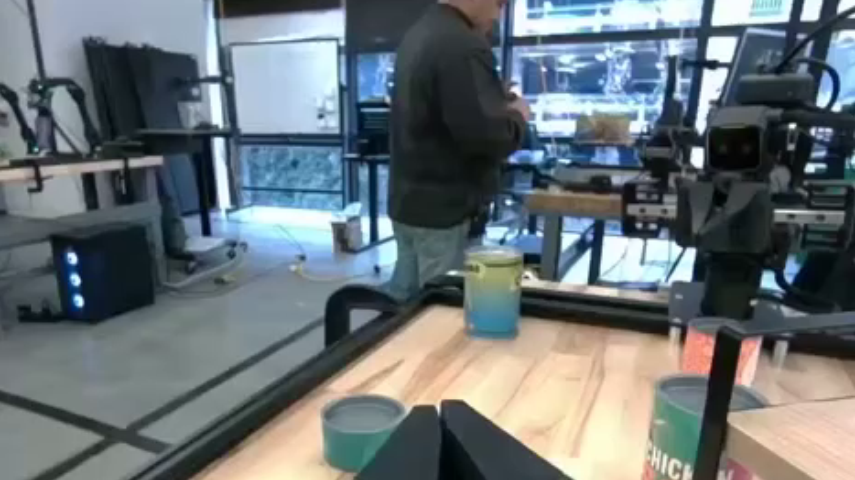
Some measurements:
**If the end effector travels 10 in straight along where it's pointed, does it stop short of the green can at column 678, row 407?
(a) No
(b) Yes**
(a)

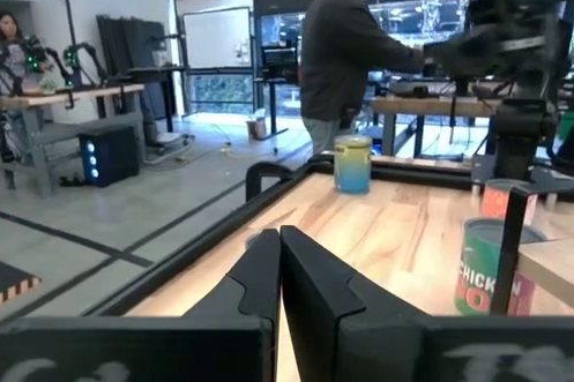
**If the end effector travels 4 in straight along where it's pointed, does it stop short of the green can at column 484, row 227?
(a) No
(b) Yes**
(b)

